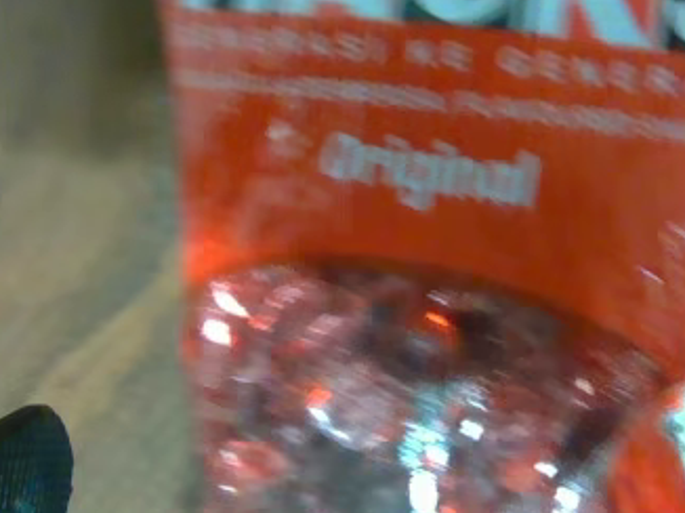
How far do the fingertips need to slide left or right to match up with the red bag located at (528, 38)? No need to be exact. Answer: 2 cm to the right
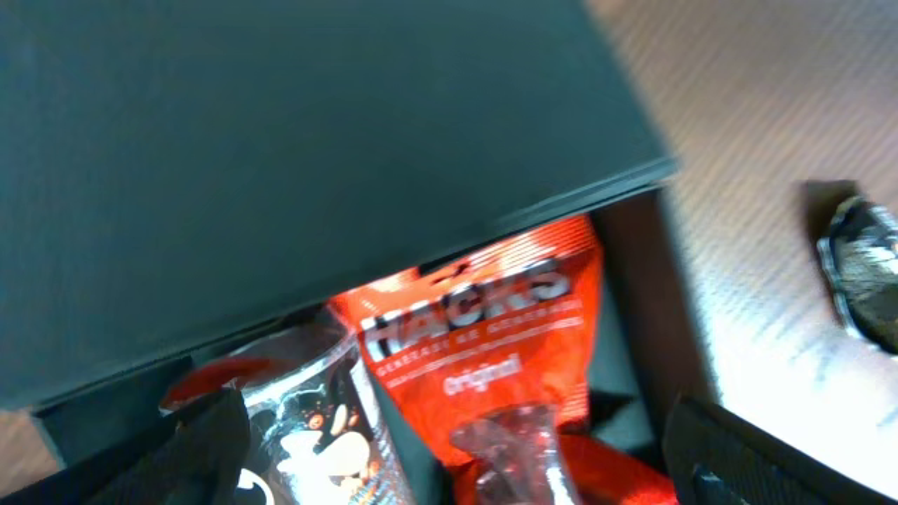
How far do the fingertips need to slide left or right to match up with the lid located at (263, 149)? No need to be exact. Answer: 6 cm to the left
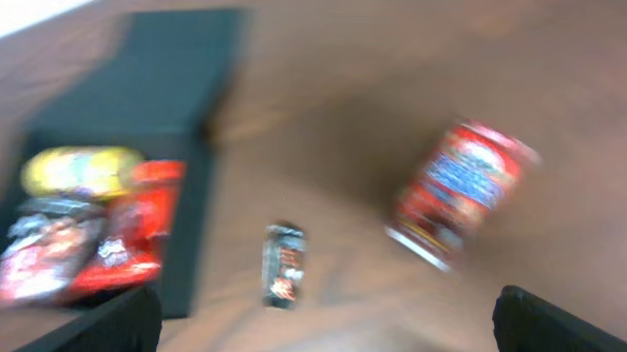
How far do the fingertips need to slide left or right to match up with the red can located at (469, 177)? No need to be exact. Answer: 13 cm to the right
